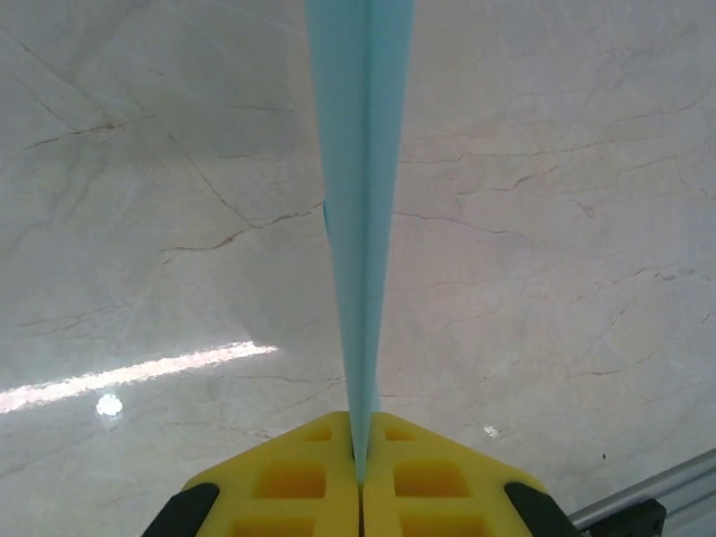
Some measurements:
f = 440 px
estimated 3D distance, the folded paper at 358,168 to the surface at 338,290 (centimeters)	5.4
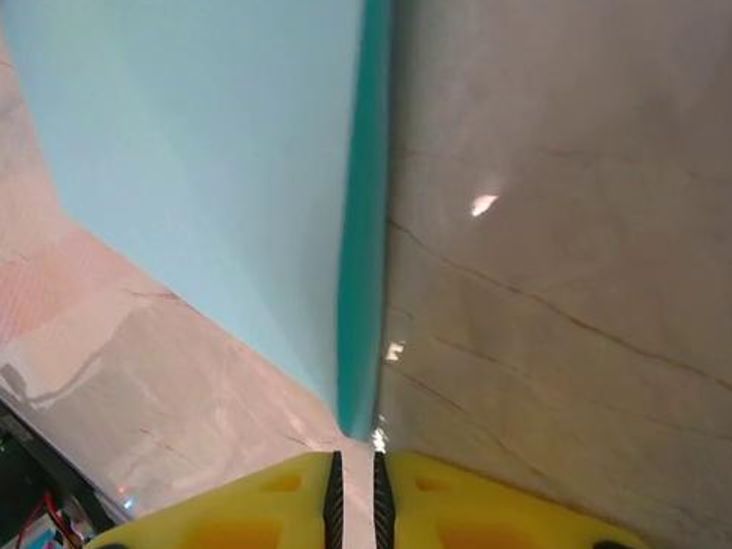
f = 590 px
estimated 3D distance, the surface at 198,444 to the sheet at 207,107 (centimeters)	11.0
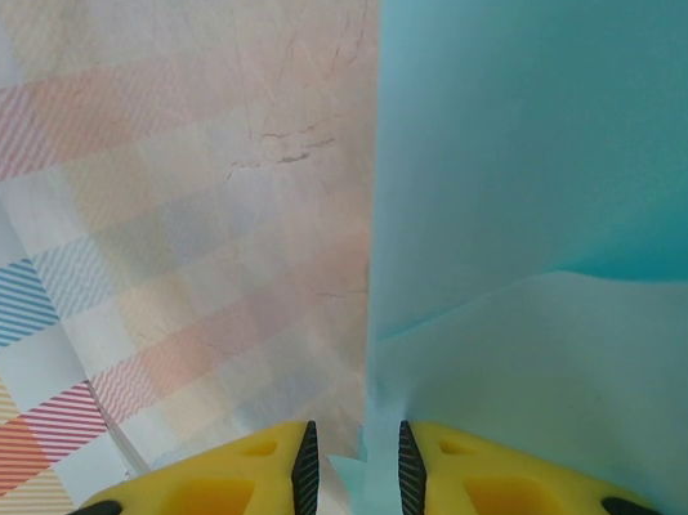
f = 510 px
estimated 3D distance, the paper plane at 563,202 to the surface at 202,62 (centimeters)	7.5
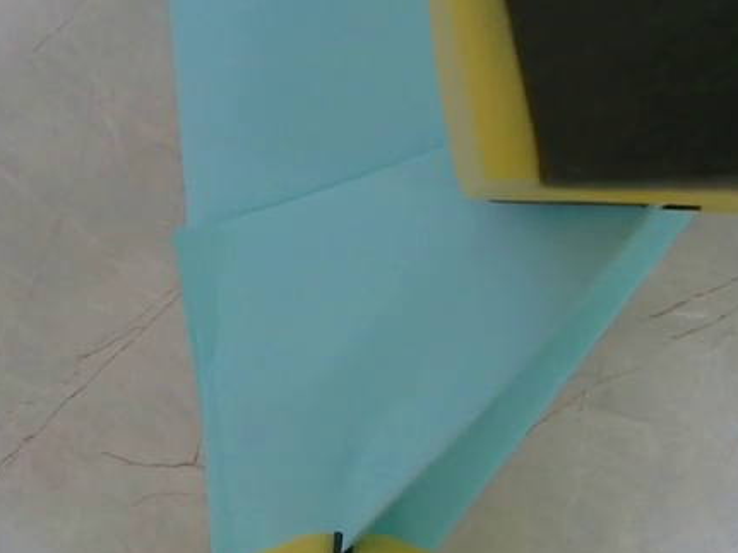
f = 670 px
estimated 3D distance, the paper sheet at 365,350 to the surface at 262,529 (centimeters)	3.4
